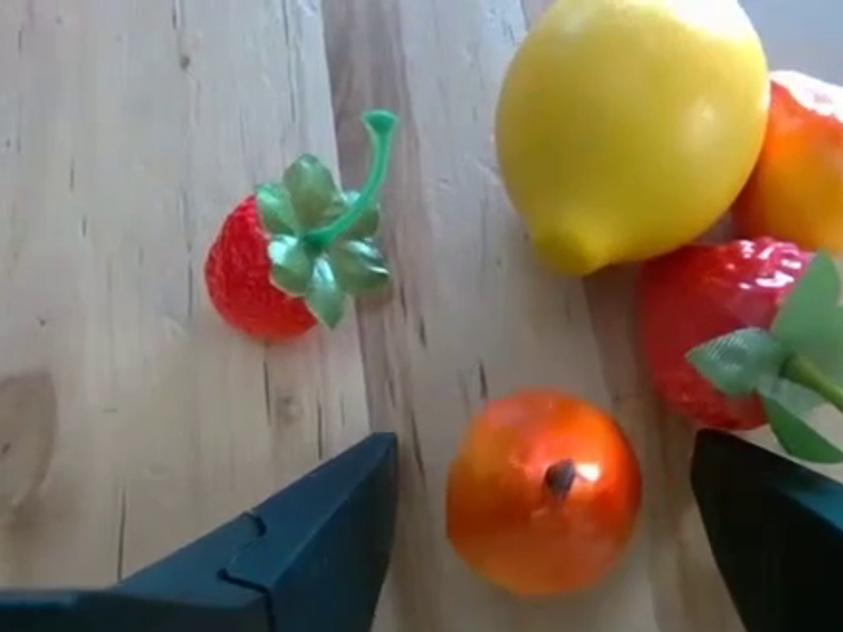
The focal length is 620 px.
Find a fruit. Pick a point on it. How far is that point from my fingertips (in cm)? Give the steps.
Where the fingertips would meet: pixel (558, 450), depth ~ 10.9 cm
Fruit: pixel (632, 98), depth ~ 9.1 cm
Ahead = object depth - fingertip depth = 9.1 - 10.9 = -1.8 cm
Right of the fingertips ~ 0.9 cm
Down from the fingertips ~ -5.5 cm
Distance = sqrt(ahead**2 + right**2 + down**2) = sqrt((-1.8)**2 + 0.9**2 + (-5.5)**2) = 5.9 cm
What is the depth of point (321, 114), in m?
0.130
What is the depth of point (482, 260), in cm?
12.2
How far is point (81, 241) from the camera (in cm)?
12.2
